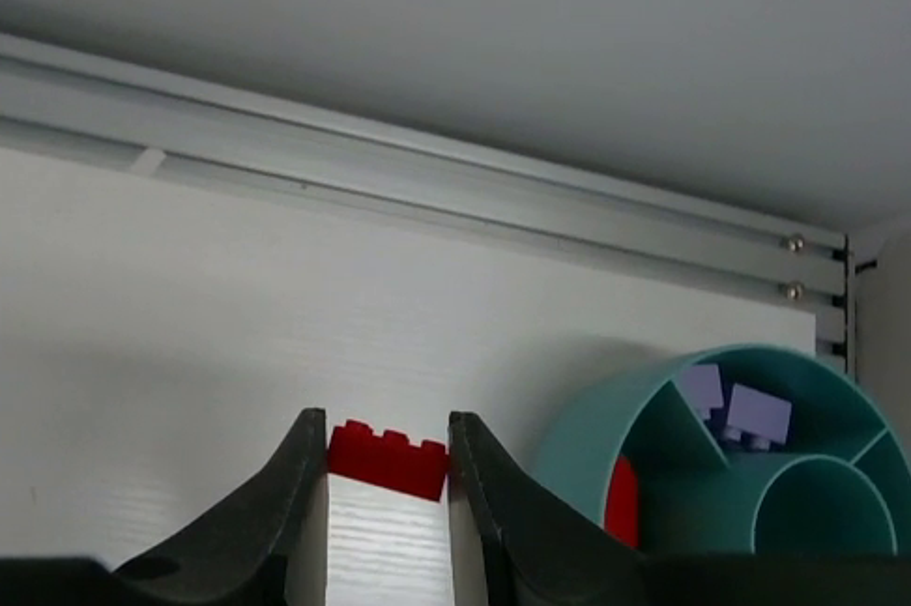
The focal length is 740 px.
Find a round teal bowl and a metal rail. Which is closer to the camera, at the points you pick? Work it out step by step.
Round teal bowl: at (586, 440), depth: about 29.4 cm
Metal rail: at (352, 158), depth: about 37.8 cm
Depths: 29.4 < 37.8
Closer to the camera: round teal bowl
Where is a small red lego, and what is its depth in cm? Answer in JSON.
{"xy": [388, 459], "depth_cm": 14.0}
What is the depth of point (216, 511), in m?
0.089
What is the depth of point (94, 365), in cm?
31.3
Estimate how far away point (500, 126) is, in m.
0.391
